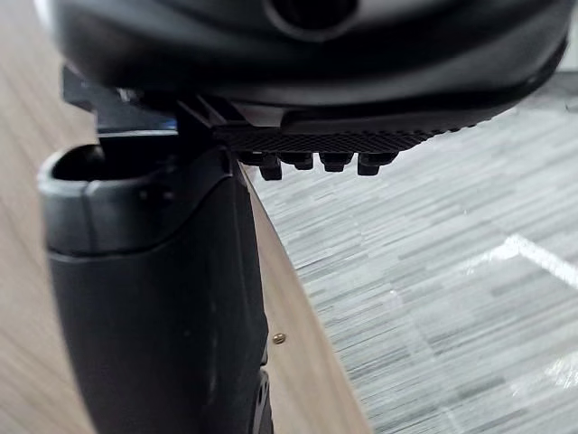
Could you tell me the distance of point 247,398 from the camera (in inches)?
2.93

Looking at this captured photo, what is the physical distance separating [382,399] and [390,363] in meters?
0.105

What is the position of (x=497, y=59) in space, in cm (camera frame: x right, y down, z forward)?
(3.5, -2.8, 4.6)

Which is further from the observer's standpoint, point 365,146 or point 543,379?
point 543,379

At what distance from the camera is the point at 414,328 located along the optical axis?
2.790 ft

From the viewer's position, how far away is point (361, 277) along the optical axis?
1138 mm

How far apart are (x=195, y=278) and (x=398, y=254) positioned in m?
1.222

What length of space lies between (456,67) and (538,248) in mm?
1194

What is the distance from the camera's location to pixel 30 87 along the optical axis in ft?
0.286

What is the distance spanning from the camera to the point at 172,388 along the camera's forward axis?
0.050m

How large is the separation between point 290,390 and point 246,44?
17.8cm

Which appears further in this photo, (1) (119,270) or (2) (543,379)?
(2) (543,379)

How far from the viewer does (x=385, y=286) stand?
104.7cm

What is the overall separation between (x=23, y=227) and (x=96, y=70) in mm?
89

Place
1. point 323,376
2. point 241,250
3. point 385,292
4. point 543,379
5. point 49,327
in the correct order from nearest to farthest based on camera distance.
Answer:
point 241,250 < point 49,327 < point 323,376 < point 543,379 < point 385,292

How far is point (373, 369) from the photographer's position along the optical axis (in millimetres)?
795

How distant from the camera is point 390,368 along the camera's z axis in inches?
30.63

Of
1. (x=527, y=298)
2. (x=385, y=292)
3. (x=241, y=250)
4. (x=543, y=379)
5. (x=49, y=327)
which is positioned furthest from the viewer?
(x=385, y=292)

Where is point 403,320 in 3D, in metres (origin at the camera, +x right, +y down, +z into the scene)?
(0.359, 0.322, 0.892)

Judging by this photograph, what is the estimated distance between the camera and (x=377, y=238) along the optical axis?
1331 millimetres

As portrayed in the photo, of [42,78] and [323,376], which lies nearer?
[42,78]

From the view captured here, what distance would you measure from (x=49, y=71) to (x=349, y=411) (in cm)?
24.0

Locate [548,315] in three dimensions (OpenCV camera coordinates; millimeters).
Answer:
(696, 251, 726)
